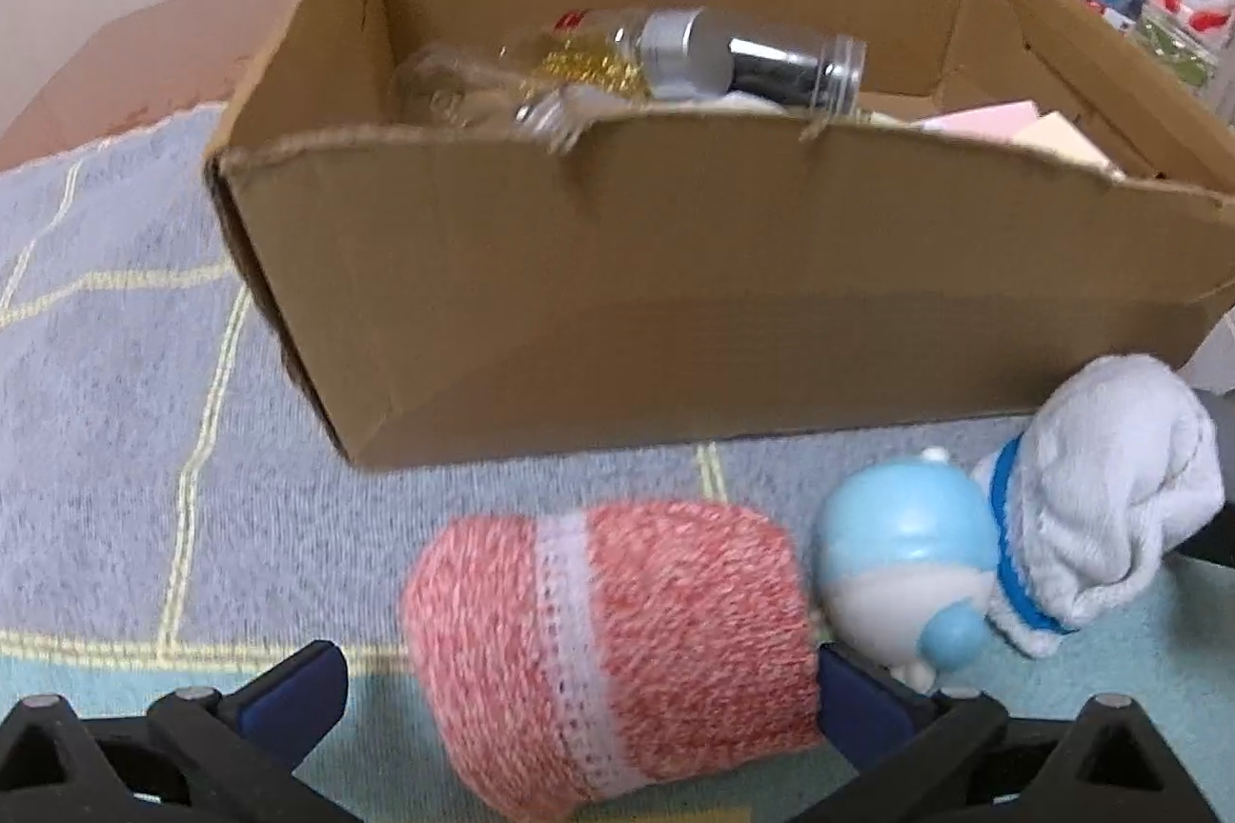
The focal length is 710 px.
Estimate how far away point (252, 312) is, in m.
0.230
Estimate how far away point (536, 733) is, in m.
0.128
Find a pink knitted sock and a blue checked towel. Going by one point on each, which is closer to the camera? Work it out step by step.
Pink knitted sock: pixel (609, 650), depth ≈ 13.0 cm
Blue checked towel: pixel (85, 491), depth ≈ 19.0 cm
Comparison: 13.0 < 19.0
Closer to the camera: pink knitted sock
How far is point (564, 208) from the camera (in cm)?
11.7
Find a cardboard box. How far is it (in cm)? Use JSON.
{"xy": [688, 276], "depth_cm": 13.4}
